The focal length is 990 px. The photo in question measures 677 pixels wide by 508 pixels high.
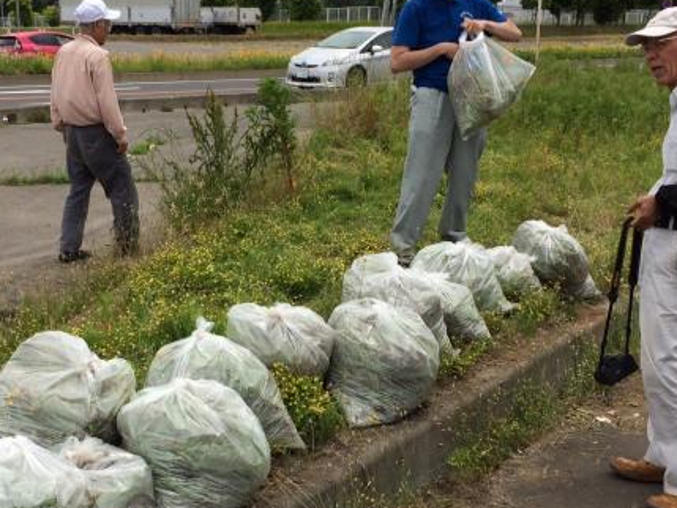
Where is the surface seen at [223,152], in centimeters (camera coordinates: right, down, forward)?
(-94, -82, 810)

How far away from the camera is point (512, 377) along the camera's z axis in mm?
4997

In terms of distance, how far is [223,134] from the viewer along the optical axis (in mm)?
8067

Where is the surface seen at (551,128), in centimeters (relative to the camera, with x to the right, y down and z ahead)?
(272, -159, 1300)

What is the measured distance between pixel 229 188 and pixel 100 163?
3.70 ft

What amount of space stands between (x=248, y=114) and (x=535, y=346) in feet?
12.4

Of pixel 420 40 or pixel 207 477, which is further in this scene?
pixel 420 40

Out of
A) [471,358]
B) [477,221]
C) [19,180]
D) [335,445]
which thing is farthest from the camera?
[19,180]

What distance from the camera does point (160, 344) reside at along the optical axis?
4881 millimetres

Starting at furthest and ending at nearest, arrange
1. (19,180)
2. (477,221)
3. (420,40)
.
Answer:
(19,180) → (477,221) → (420,40)

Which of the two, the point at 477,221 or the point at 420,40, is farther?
the point at 477,221

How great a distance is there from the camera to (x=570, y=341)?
565 cm

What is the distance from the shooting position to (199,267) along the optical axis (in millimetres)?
6146

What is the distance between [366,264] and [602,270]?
101 inches

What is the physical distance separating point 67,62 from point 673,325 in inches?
190

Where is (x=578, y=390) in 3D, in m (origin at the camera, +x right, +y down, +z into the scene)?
(1.35, 0.77, 5.64)

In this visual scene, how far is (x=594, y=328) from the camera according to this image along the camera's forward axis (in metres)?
5.93

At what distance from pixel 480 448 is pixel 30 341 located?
2.19 metres

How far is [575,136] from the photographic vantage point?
1258 centimetres

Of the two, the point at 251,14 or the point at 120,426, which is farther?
the point at 251,14

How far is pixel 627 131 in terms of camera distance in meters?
13.3

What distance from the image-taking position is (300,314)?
13.9 ft

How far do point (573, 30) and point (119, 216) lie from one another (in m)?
66.6
